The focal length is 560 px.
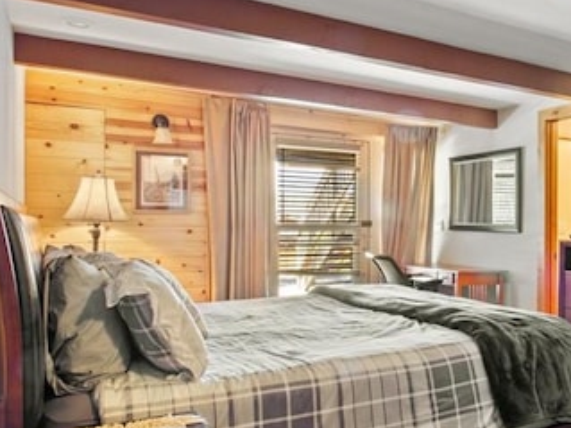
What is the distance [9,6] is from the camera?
3.31 meters

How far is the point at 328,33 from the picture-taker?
3185mm

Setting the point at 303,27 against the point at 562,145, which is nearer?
the point at 303,27

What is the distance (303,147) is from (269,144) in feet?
1.63

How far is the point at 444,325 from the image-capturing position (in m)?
2.52

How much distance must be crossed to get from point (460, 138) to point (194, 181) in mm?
2770

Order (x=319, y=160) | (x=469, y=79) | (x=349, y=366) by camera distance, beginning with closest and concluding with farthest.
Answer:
(x=349, y=366)
(x=469, y=79)
(x=319, y=160)

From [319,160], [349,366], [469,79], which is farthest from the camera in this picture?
[319,160]

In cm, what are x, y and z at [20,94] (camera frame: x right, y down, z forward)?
(-176, -82, 433)

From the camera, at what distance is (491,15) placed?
2.94 meters

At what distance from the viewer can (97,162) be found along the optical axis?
4.92 meters

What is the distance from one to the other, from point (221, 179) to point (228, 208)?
0.26 metres

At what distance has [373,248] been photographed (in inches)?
232

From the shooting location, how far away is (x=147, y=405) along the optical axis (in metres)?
1.80

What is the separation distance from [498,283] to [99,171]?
11.9 feet

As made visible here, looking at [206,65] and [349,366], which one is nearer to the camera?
[349,366]

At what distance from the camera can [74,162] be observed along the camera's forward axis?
15.9ft

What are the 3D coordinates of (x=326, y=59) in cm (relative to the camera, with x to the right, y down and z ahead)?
(31, -108, 396)

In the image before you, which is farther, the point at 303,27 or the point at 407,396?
the point at 303,27

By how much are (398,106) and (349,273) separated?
186cm

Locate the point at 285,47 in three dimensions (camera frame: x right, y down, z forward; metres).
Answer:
(0.02, -1.02, 3.52)

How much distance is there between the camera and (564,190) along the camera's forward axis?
16.1 ft

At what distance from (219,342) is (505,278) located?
11.5ft
